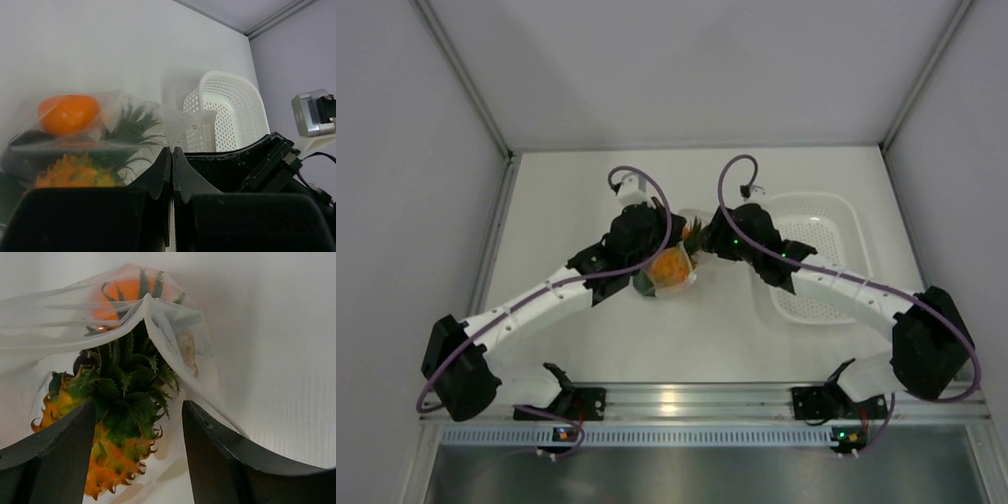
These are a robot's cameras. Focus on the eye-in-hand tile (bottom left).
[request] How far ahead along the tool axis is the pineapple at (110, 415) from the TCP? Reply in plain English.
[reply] 24 mm along the approach axis.
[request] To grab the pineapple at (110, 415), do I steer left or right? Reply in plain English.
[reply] It's left for the pineapple at (110, 415).
